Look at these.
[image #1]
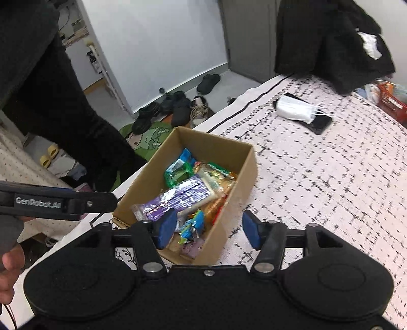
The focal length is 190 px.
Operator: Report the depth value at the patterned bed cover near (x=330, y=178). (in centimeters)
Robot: 32.2 centimetres
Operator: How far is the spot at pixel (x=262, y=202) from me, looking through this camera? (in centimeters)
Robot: 33.0 centimetres
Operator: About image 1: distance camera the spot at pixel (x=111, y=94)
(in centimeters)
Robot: 171.6 centimetres
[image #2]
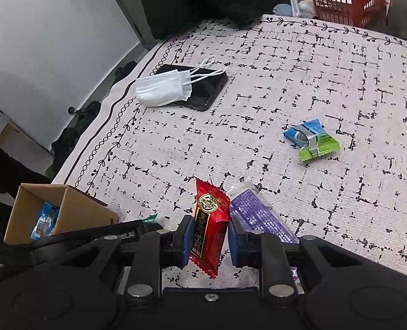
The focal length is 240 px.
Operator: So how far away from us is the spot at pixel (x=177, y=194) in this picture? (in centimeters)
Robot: 30.1 centimetres
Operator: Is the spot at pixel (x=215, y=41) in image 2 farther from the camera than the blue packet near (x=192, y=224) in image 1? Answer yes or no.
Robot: Yes
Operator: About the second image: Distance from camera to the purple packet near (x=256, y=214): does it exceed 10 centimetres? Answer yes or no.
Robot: Yes
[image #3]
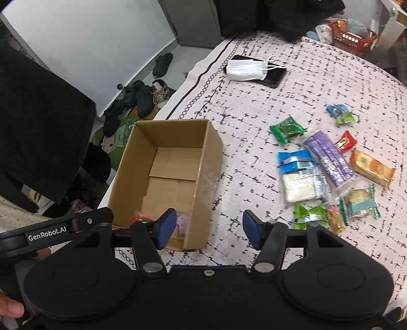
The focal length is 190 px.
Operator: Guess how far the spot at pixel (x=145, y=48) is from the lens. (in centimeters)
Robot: 120.1 centimetres
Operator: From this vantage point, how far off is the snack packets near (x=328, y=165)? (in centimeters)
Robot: 27.7 centimetres
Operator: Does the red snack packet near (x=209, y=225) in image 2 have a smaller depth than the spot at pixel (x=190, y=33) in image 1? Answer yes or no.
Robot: Yes
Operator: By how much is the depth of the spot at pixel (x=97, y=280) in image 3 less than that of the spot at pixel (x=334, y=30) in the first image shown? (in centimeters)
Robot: 29.5 centimetres
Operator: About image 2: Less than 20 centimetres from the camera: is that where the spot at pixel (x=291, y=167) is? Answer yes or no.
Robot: No
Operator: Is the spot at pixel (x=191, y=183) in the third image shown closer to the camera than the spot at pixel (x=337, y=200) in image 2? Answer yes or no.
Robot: No
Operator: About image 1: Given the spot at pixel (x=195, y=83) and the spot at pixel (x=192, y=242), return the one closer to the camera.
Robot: The spot at pixel (x=192, y=242)
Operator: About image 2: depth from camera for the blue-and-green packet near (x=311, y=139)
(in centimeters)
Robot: 23.7 centimetres
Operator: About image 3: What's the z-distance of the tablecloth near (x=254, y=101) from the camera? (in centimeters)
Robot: 39.3 centimetres
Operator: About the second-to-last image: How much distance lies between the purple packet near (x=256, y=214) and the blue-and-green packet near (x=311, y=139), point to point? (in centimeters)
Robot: 10.0 centimetres
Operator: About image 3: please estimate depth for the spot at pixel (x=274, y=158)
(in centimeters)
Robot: 34.1 centimetres
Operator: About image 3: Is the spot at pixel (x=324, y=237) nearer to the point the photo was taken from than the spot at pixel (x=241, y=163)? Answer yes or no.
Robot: Yes
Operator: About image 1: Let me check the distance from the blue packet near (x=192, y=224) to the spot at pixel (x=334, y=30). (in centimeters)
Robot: 60.8 centimetres
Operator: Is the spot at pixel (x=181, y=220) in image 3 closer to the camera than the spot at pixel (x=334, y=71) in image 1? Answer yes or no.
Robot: Yes
